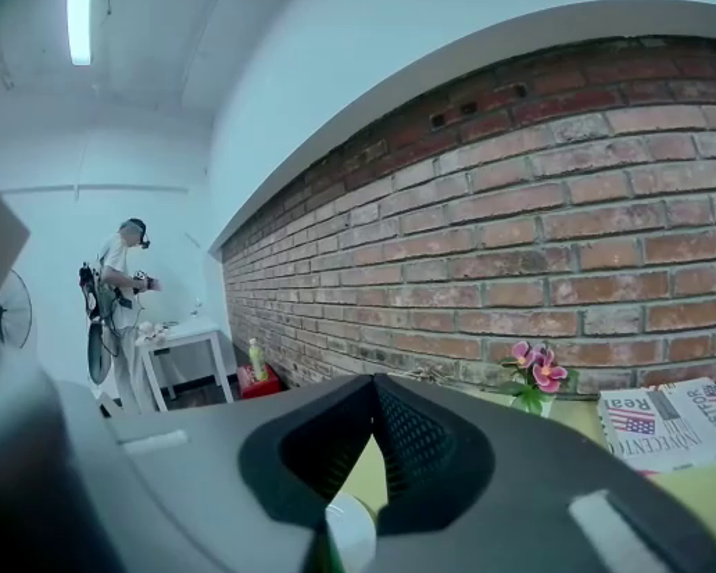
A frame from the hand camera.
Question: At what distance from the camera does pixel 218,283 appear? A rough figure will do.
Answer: I'd say 209 centimetres.

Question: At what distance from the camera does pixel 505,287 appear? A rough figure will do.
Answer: I'd say 34 centimetres.

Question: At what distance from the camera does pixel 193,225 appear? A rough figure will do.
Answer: I'd say 194 centimetres.

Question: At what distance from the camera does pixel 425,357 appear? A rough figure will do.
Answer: I'd say 49 centimetres.

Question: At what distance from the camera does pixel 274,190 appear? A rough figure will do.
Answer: I'd say 84 centimetres.

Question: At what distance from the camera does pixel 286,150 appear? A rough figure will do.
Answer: I'd say 60 centimetres.

